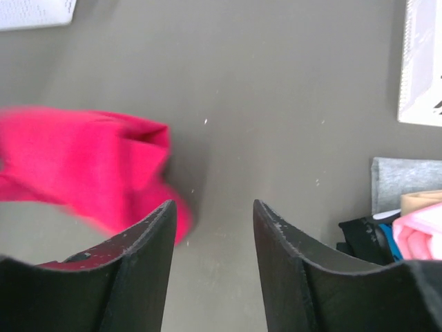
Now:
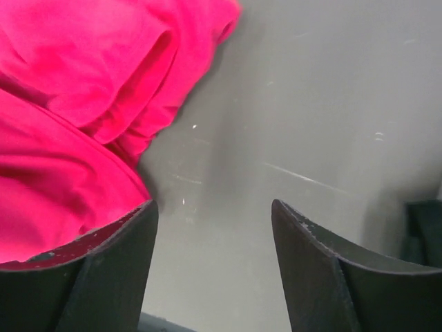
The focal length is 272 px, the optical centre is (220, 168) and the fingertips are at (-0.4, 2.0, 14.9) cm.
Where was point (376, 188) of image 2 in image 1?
[325, 219]
